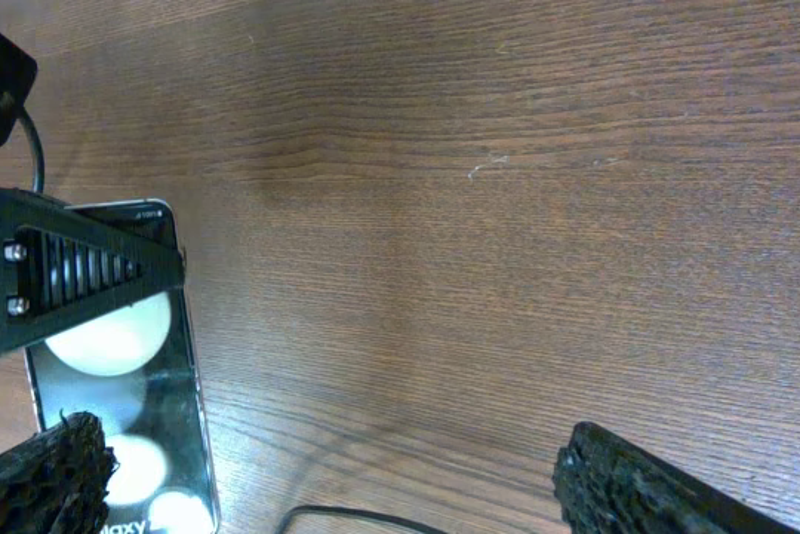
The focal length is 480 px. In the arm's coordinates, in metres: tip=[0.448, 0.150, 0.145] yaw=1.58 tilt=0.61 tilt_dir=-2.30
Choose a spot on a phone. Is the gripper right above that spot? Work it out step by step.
Phone: pixel (141, 395)
Going straight down, the gripper lands at: (487, 330)
Gap right in the image ~ -0.140 m
Gap up in the image ~ -0.030 m
Image right, in the arm's axes = (cos(yaw), sin(yaw)) = (cos(1.58), sin(1.58)) = (-0.009, 1.000)
Image up, in the arm's axes = (-sin(yaw), cos(yaw)) = (-1.000, -0.009)
Move = gap right * image right + gap up * image up = -0.140 * (-0.009, 1.000) + (-0.030) * (-1.000, -0.009) = (0.031, -0.140) m
Goal = tip + move = (0.448, 0.150) + (0.031, -0.140) = (0.479, 0.010) m
Distance to move = sqrt(0.031**2 + (-0.140)**2) = 0.143 m
Lined up (within 0.02 m)? 0.143 >= 0.02, so no
